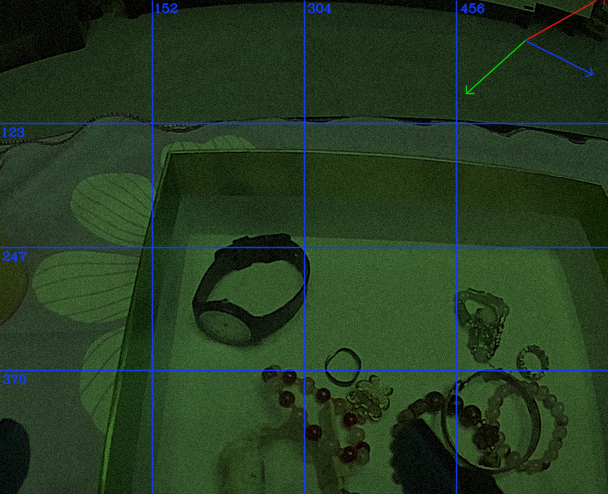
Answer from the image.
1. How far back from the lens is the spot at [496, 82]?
About 134.7 centimeters
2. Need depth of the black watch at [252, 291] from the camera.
About 26.6 centimeters
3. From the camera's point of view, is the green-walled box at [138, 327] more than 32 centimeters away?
No
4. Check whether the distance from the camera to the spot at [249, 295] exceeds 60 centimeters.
No
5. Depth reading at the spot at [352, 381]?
About 23.4 centimeters
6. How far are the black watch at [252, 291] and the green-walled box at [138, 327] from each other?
About 9.7 centimeters
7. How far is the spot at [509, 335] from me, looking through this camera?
About 26.3 centimeters
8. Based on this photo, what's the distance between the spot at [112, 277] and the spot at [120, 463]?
About 14.5 centimeters
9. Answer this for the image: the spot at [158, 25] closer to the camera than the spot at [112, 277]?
No
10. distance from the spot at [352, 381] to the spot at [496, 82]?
About 142.8 centimeters
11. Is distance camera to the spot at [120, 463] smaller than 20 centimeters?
Yes
